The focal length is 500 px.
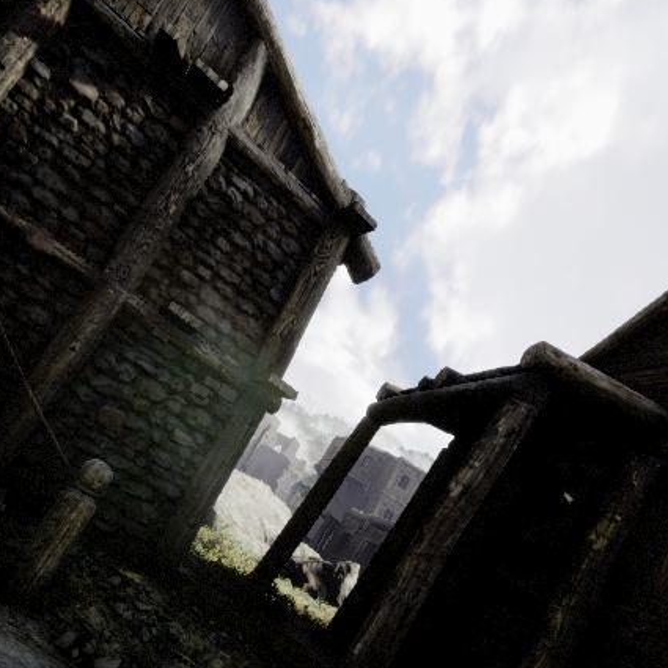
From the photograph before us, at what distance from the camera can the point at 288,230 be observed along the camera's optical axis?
309 inches

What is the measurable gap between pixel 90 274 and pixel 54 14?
3.12m

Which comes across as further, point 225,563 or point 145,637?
point 225,563

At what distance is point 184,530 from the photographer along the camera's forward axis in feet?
21.0

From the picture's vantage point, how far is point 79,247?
608cm

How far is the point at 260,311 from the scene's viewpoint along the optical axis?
744 centimetres

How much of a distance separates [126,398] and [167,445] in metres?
0.85

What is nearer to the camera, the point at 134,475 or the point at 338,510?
the point at 134,475

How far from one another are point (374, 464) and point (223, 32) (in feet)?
111

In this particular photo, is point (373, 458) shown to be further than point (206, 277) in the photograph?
Yes

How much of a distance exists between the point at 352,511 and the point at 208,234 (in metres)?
17.9

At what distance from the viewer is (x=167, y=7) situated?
711 cm

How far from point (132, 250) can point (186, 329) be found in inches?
46.9

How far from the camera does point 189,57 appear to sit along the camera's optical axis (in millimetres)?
6795

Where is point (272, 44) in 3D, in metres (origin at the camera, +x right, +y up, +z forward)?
(-0.96, 4.16, 7.80)

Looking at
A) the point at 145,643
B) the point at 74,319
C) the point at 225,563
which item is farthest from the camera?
the point at 225,563

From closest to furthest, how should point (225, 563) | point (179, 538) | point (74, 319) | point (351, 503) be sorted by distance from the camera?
point (74, 319)
point (179, 538)
point (225, 563)
point (351, 503)

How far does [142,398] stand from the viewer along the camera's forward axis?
628 cm

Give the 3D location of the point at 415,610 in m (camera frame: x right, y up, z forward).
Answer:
(0.92, -3.17, 5.58)

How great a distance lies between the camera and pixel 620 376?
9002 mm

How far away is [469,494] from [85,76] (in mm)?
7029

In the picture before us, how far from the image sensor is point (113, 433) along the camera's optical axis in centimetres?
605

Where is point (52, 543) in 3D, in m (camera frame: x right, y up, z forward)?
(-2.34, -1.74, 3.75)
